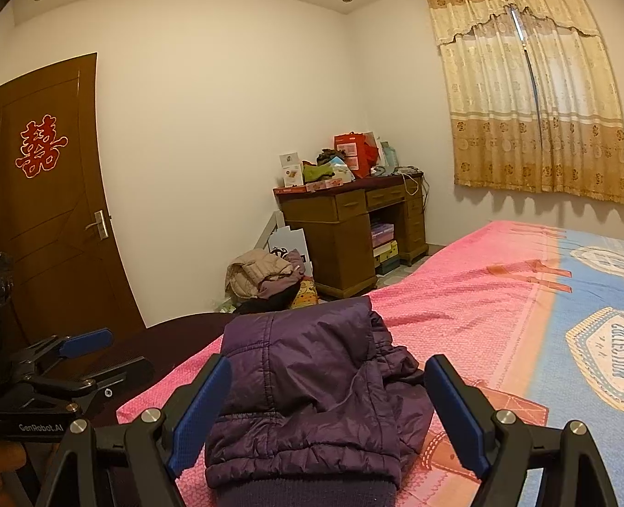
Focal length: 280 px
1. what is distance between pixel (363, 203) and pixel (177, 83)
Use feet. Return JSON.
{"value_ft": 4.6}
2. What depth does the camera see pixel (217, 174) at in feet? Return JSON.
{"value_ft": 5.4}
3. ok so pixel (133, 309) and pixel (251, 229), which one is further away from the camera in this shot
Return JSON.
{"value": "pixel (251, 229)"}
4. What is the direct line distance between pixel (251, 229) and pixel (302, 137) in feet? Return JSON.
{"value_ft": 2.6}
5. Camera distance of pixel (363, 203) in feet? Return JSON.
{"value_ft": 5.8}
6. Tell me the distance from the viewpoint to pixel (177, 83). Use feet. Return JSON.
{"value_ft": 4.4}
